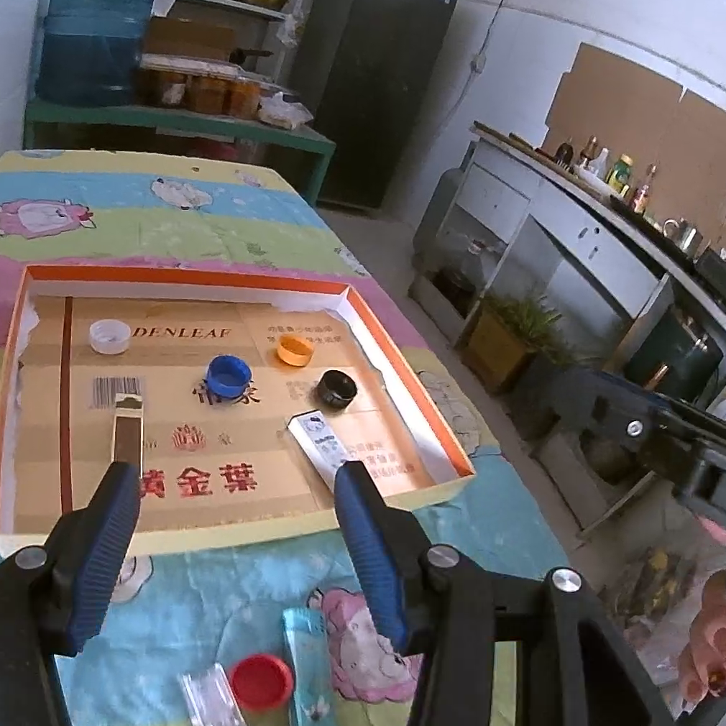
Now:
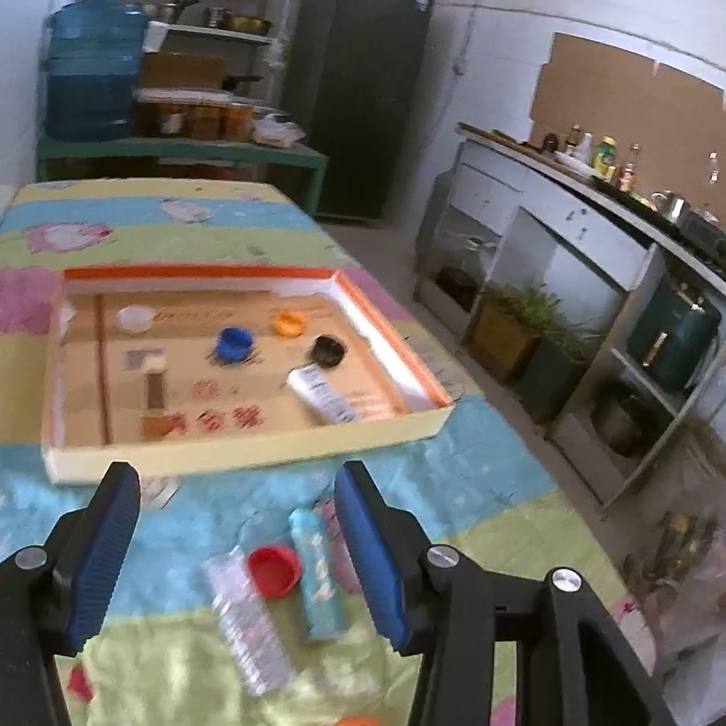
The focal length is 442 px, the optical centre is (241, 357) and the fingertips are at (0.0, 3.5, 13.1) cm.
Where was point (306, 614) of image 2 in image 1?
out of view
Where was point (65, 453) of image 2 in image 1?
[14, 518]
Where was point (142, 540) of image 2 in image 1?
[107, 640]
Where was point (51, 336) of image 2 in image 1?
[8, 352]
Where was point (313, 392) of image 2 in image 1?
[318, 448]
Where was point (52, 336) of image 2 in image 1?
[9, 352]
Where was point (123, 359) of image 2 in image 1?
[92, 390]
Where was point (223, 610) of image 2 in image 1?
out of view
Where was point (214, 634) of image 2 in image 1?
out of view
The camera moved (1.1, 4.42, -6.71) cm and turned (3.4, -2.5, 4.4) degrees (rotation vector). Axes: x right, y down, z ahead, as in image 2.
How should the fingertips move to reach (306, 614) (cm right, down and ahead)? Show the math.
In image 1: out of view, so can't triangulate
Estimated depth ≈ 20.5 cm
Right of the camera ≈ 3.5 cm
Down from the camera ≈ 13.7 cm
Offset = (right, down, depth) − fingertips = (3.5, 13.7, 20.5) − (0.0, 3.5, 13.1) = (3.5, 10.2, 7.4) cm
Between the fingers? no
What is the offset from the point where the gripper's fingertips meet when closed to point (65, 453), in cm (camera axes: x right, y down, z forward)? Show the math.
In image 1: (14, 518)
Lens distortion: too large to triangulate
Estimated depth ≈ 23.4 cm
Right of the camera ≈ -10.0 cm
Down from the camera ≈ 5.5 cm
Offset = (right, down, depth) − fingertips = (-10.0, 5.5, 23.4) − (0.0, 3.5, 13.1) = (-10.0, 2.0, 10.3) cm
Between the fingers? no
